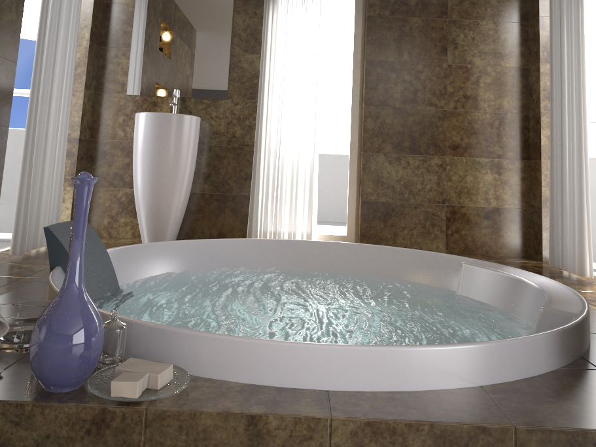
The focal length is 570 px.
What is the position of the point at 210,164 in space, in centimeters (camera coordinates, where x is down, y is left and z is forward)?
(-44, 65, 428)

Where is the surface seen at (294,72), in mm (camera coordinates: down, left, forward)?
(-1139, 26, 4212)

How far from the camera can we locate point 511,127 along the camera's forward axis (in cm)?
426

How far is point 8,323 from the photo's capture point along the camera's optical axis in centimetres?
138

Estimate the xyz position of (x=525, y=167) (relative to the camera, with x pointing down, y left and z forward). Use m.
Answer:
(-0.42, -1.72, 4.28)

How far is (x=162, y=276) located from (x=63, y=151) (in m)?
1.66

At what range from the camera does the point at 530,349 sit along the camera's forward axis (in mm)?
1393

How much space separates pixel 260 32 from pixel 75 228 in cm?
335

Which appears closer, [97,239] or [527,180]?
[97,239]

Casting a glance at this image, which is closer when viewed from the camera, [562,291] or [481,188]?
[562,291]

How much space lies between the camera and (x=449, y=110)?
424 cm

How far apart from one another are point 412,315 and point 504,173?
258cm

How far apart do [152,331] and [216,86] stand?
316 cm

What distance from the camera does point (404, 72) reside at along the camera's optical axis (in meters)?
4.21

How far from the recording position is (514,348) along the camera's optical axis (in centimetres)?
136

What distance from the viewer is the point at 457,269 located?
263 centimetres

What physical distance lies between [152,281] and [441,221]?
254 cm

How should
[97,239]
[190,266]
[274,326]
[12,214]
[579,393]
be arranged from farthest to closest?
[12,214] > [190,266] > [97,239] > [274,326] > [579,393]

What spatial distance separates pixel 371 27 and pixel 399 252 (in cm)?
211

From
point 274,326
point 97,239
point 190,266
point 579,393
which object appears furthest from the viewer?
point 190,266

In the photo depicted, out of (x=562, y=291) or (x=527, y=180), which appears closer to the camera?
(x=562, y=291)

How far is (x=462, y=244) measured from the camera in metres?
4.33

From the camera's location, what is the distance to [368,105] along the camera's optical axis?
424 cm
